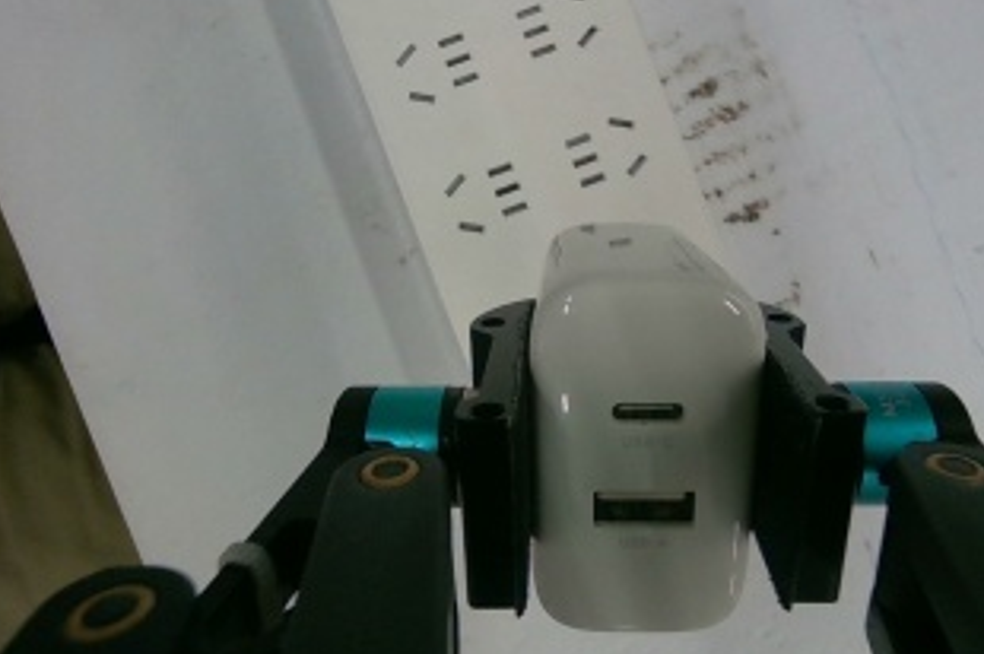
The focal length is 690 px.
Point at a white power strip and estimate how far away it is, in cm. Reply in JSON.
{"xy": [487, 23], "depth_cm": 20.9}
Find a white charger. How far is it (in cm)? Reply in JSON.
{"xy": [649, 325], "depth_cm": 8.3}
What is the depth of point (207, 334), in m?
0.235
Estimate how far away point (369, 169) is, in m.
0.236
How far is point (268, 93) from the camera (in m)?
0.235
